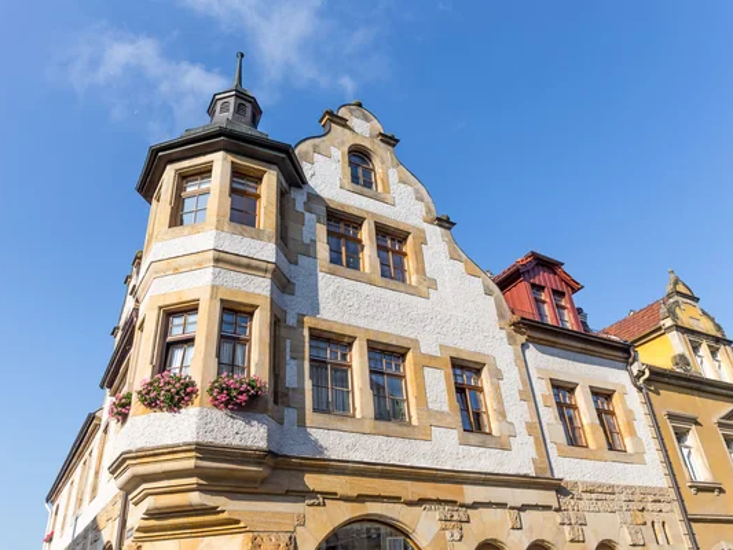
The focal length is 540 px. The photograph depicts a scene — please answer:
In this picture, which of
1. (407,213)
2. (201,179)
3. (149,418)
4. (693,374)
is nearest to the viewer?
(149,418)

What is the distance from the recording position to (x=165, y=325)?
977 centimetres

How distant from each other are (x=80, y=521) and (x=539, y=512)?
12.7 m

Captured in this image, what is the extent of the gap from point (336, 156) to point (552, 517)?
9.83 meters

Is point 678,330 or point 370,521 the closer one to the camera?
point 370,521

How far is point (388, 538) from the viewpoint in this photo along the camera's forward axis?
13.1 m

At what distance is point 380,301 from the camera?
1217cm

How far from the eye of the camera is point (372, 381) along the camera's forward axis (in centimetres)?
1120

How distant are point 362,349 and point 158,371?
4007 mm

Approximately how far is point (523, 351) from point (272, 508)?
7917 millimetres

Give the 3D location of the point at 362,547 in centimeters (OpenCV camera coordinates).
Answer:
(-11, 679, 1352)

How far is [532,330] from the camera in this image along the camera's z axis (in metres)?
14.5

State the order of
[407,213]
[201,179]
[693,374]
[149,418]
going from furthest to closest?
1. [693,374]
2. [407,213]
3. [201,179]
4. [149,418]

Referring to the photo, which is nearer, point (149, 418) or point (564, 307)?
point (149, 418)

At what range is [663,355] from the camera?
62.6 feet

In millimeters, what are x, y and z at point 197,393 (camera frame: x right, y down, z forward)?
(-2739, 1923, 8725)

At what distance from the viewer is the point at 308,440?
9603 millimetres

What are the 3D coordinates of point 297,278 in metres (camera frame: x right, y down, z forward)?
(-1.44, 0.07, 11.28)

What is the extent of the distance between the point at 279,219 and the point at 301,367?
10.9 ft

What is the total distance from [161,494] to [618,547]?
10.4 m

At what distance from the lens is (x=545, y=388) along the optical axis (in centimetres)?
1388

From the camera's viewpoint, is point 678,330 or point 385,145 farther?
point 678,330

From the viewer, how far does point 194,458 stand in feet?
27.0
